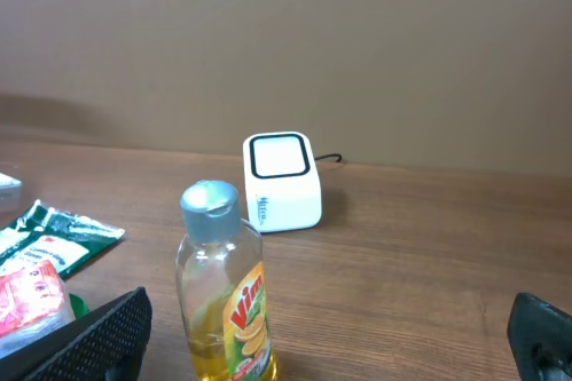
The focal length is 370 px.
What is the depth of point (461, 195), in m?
0.537
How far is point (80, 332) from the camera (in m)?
0.070
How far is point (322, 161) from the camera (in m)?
0.648
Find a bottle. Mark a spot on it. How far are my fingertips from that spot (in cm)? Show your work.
Where the fingertips would meet: pixel (329, 310), depth ≈ 9.5 cm
Bottle: pixel (220, 274), depth ≈ 20.7 cm
Forward = object depth - fingertip depth = 20.7 - 9.5 = 11.2 cm
Right of the fingertips ≈ -6.1 cm
Down from the fingertips ≈ 2.1 cm
Total distance = √(forward² + right² + down²) = √(11.2² + (-6.1)² + 2.1²) = 12.9 cm
